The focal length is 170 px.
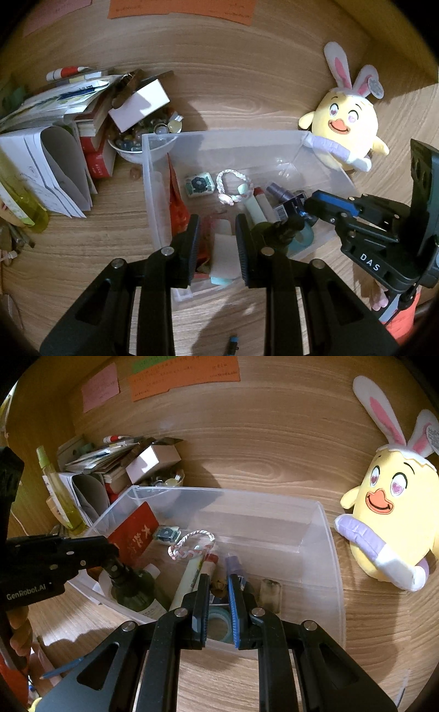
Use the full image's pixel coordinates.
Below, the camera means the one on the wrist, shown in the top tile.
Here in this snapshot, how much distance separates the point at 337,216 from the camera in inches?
4.95

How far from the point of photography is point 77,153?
0.449 ft

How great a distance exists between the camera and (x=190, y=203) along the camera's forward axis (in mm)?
205

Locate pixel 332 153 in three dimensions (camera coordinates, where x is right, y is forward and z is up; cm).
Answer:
(20.9, 25.9, 4.3)

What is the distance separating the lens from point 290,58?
0.770ft

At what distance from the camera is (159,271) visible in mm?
64

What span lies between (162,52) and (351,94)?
13.66 inches

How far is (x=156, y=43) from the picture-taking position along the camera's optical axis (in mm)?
170

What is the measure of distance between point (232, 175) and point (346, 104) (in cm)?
26.6

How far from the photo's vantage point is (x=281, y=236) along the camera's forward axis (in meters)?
0.113

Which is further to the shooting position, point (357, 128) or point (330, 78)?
point (330, 78)

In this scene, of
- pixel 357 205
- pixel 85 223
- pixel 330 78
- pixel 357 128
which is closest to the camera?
pixel 357 205

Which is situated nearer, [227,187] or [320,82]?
[227,187]

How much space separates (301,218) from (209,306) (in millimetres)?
126

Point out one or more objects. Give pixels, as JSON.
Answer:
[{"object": "clear bin", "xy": [219, 133]}, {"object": "white block", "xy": [224, 254]}]

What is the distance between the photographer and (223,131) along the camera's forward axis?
194 mm

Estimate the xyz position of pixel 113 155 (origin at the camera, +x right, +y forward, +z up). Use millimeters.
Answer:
(-157, 215, 31)

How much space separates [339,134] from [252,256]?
0.996ft
